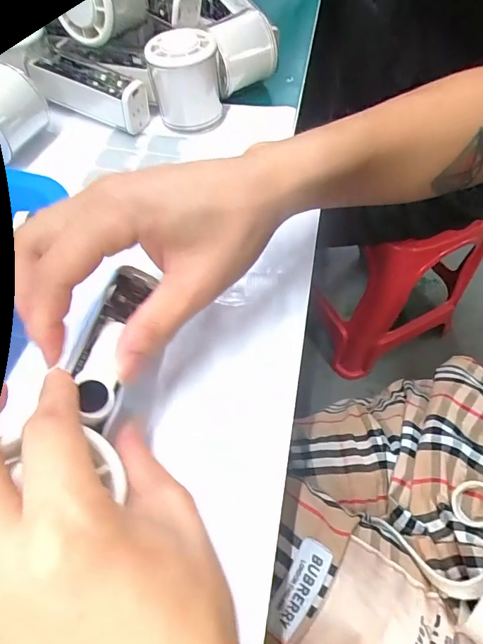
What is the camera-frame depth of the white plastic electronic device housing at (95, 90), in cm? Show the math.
Edges: (27, 64), (150, 113)
Real size parallel to the image plane ≈ 11.3 cm
Size in pixels = sqrt((150 - 27)^2 + (113 - 64)^2) = 132 px
Focal length ≈ 400 px
Depth = focal length * real size / size in pixels = 400 * 11.3 / 132 = 34.2 cm
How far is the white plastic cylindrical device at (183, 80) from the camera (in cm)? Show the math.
Edges: (182, 28), (182, 132)
Real size parallel to the image plane ≈ 8.7 cm
Size in pixels = 132 - 28 = 104 px
Depth = focal length * real size / size in pixels = 400 * 8.7 / 104 = 33.5 cm
